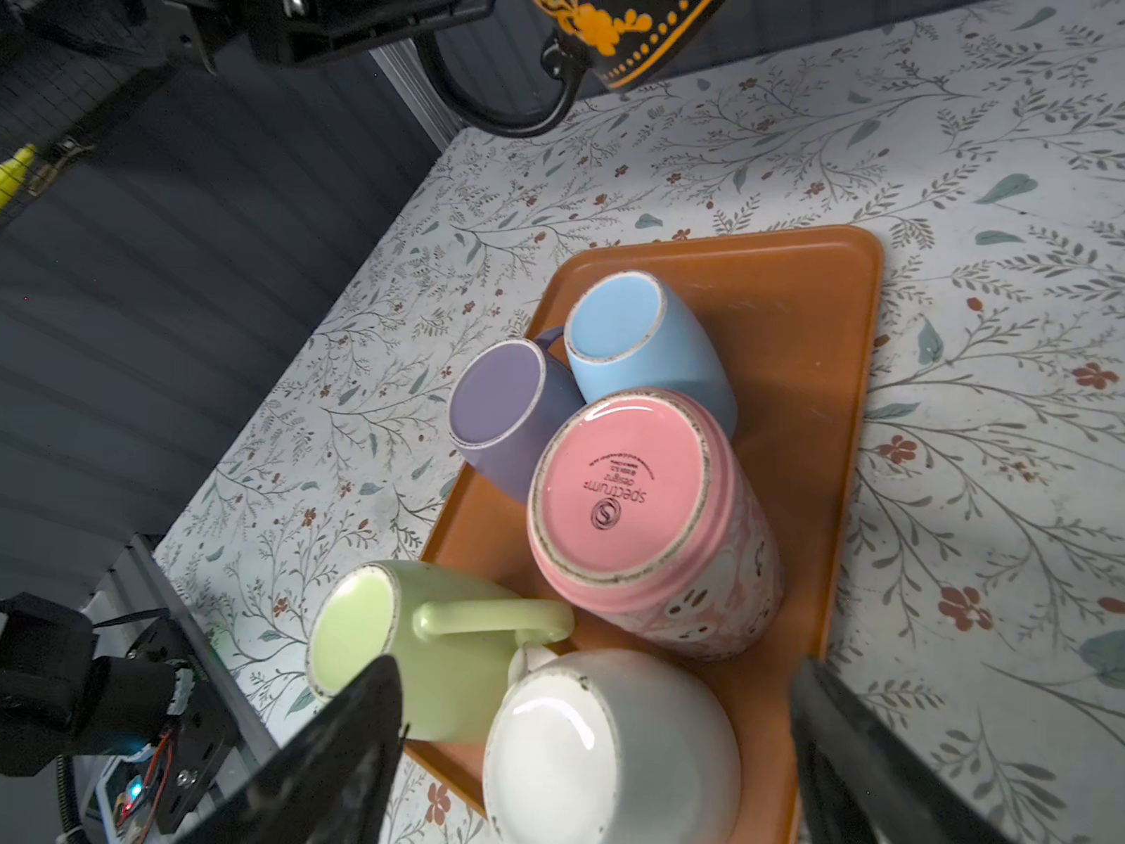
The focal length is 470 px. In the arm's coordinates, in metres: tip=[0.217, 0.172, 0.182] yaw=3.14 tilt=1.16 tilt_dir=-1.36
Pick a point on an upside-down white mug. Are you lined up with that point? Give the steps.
Upside-down white mug: pixel (602, 746)
Spot straight below the gripper: (750, 739)
Gap right in the picture ≈ -0.029 m
Gap up in the picture ≈ -0.006 m
Picture right, in the arm's axes = (cos(yaw), sin(yaw)) = (cos(3.14), sin(3.14)) = (-1.000, 0.002)
Picture up, in the arm's axes = (-sin(yaw), cos(yaw)) = (-0.002, -1.000)
Move = gap right × picture right + gap up × picture up = -0.029 × (-1.000, 0.002) + (-0.006) × (-0.002, -1.000) = (0.029, 0.006) m
New position = tip + move = (0.217, 0.172) + (0.029, 0.006) = (0.246, 0.178) m
Distance to move = √(0.029² + 0.006²) = 0.030 m
Lined up (within 0.02 m)? 0.030 ≥ 0.02, so no
